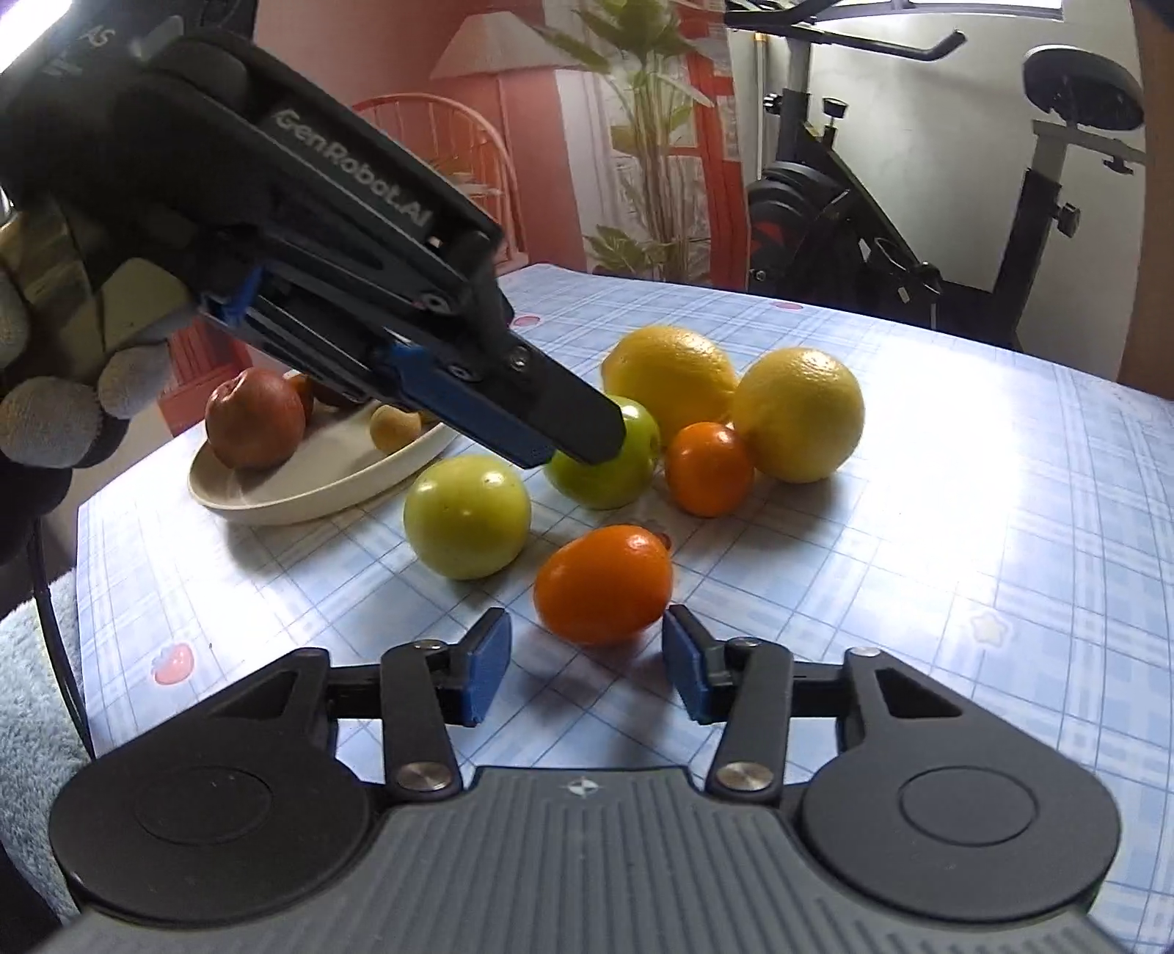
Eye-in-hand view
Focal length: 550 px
Input: In physical terms, which is narrower: the red apple or the small orange at (709, 470)?
Output: the small orange
Input: Relative to the orange tangerine, is the red apple on the left or the right in the image?
Output: left
Input: The small orange at (709, 470) is fixed in place; which horizontal direction should the red apple be shifted to reach it?
Output: right
Input: Check this for me: is the orange tangerine narrower than 10 cm? (Y/N)
Output: Y
Input: Which way along the image's horizontal axis does the small orange at (709, 470) need to go to meet the beige plate at (294, 507)? Reply with left or right.
Output: left
Input: As the frame is displayed, does the red apple sit down or up from the orange tangerine?
Output: up
Input: The orange tangerine stays put; to reach it, must the beige plate at (294, 507) move farther from the camera or closer to it?
Output: closer
Input: Does the red apple lie closer to the camera than the orange tangerine, or farther from it?
Output: farther
